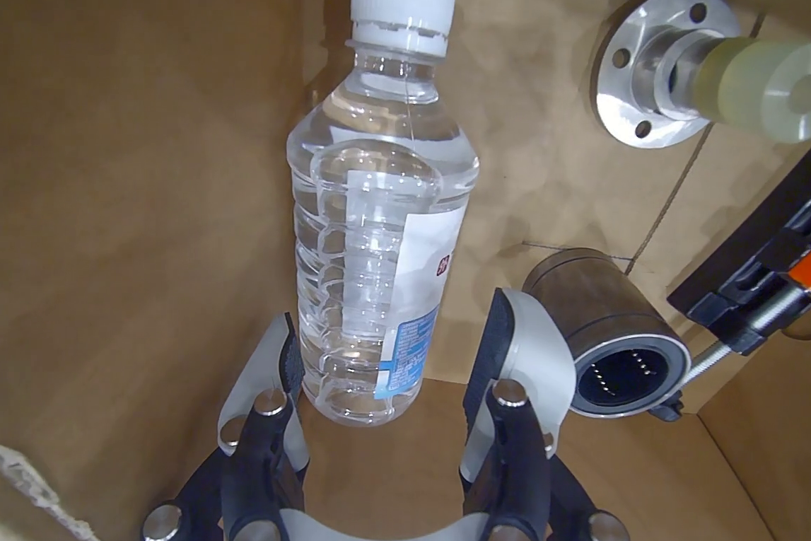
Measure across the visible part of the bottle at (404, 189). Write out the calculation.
Physical span ≈ 6.9 cm
Edge pixels: (294, 197), (474, 185)
Apparent span = √((474 - 294)² + (197 - 185)²) = 180 px
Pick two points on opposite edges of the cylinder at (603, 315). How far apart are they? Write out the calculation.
Physical span ≈ 8.2 cm
Edge pixels: (575, 248), (643, 411)
Apparent span = √((643 - 575)² + (411 - 248)²) = 177 px
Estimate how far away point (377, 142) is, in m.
0.114
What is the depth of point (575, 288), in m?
0.158
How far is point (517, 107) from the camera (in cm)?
14.3
